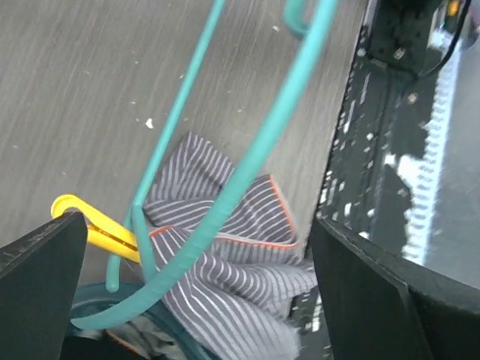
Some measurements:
1. State whether the striped cloth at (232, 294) appears left or right of the gripper.
1) right
2) left
1) right
2. Along the tool's pointing axis, how far past the tip is the striped cloth?
1) 11.7 centimetres
2) 5.7 centimetres
2) 5.7 centimetres
